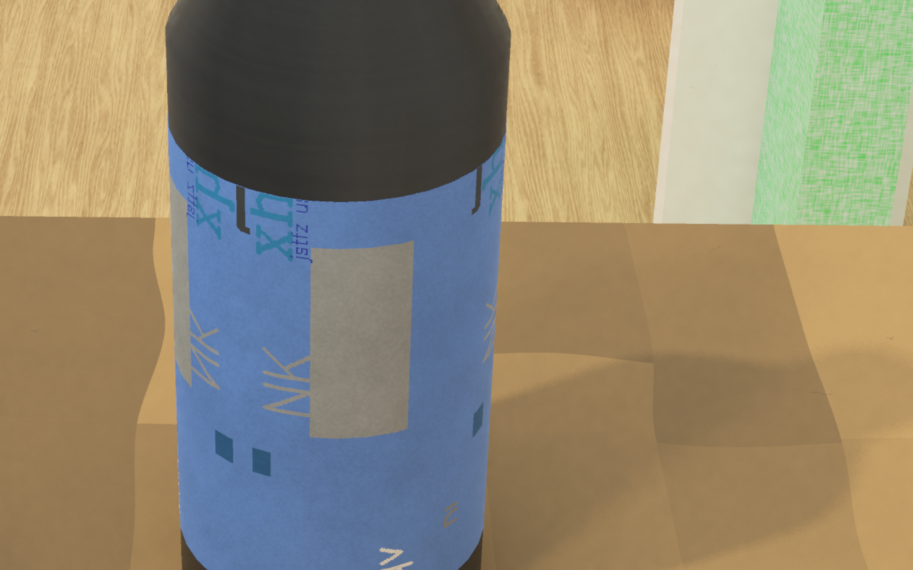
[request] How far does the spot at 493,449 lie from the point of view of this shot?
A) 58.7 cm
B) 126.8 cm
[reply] A
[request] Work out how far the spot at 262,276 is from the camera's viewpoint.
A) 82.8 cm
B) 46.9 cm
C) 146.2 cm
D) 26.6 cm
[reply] B
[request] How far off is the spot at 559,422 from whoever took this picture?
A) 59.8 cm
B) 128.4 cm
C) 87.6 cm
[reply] A
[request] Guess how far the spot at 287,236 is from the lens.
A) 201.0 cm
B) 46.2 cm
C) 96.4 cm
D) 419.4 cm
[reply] B
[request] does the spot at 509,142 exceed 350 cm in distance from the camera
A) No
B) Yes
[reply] A
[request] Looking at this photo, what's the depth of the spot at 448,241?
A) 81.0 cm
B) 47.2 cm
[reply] B
